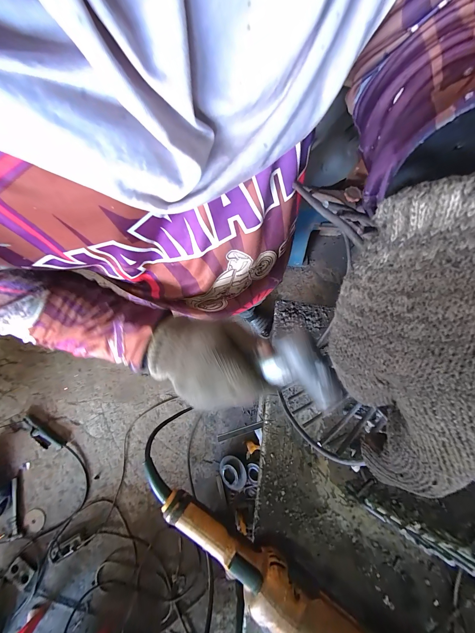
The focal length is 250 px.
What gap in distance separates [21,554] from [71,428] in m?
0.475

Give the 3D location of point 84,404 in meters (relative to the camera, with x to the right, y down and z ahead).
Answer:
(-0.726, 0.418, 1.170)

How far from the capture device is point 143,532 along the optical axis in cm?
104.6

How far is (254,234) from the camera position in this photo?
25.1cm

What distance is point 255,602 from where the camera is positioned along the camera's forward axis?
25.5cm

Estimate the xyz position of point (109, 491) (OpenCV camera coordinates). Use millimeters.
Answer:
(-560, 768, 1079)

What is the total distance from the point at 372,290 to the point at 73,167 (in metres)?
0.174

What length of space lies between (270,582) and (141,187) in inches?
15.37

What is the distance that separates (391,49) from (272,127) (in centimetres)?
11.0

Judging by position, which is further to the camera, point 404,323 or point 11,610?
point 11,610

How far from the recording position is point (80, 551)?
1.002 meters

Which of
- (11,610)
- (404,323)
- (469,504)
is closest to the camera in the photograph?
(404,323)

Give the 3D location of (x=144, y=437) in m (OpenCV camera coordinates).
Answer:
(-0.437, 0.565, 1.153)

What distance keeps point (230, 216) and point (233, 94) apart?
0.315 ft

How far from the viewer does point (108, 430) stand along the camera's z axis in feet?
3.755

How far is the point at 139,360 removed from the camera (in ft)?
0.894

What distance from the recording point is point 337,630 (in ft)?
0.823

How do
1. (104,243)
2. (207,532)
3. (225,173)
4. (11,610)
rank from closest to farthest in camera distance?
(225,173) < (104,243) < (207,532) < (11,610)

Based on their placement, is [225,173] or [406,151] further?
[225,173]

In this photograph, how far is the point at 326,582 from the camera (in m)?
0.309

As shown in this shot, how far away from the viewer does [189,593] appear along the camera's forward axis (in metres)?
0.995

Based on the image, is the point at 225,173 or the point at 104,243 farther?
the point at 104,243

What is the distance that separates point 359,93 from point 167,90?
0.577 ft
